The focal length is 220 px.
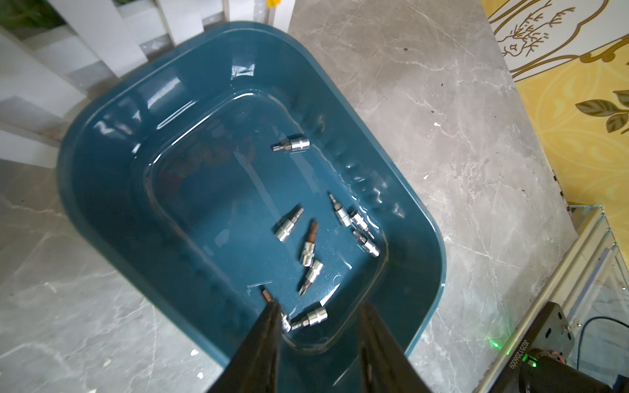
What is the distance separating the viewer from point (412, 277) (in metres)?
0.200

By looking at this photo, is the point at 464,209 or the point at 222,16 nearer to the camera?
the point at 222,16

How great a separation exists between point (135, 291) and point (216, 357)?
3.69 inches

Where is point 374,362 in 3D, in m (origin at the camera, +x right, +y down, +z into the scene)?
(0.019, 0.052, 0.072)

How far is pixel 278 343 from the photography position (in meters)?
0.094

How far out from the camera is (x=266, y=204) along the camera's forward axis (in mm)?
199

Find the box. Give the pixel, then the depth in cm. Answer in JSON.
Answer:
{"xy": [102, 177], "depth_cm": 12.8}

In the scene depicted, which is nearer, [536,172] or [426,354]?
[426,354]

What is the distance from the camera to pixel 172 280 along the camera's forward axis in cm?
13.3

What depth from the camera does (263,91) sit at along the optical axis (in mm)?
200

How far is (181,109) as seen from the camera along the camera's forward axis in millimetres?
161

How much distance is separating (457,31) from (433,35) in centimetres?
4.7

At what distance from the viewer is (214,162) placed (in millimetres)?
187

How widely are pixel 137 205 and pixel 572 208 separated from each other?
0.679m

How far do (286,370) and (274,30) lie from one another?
228mm

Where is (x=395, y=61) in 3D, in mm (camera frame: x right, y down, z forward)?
(96, -148, 267)

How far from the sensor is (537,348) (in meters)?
0.293

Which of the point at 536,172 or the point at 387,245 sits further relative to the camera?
the point at 536,172
